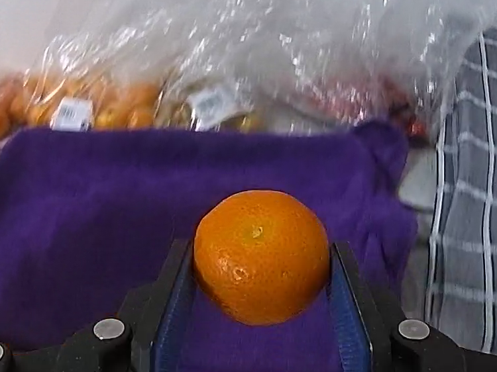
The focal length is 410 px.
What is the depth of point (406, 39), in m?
0.300
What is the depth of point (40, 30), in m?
0.460
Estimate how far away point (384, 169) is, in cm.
31.6
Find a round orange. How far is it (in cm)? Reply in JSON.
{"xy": [262, 257], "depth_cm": 10.5}
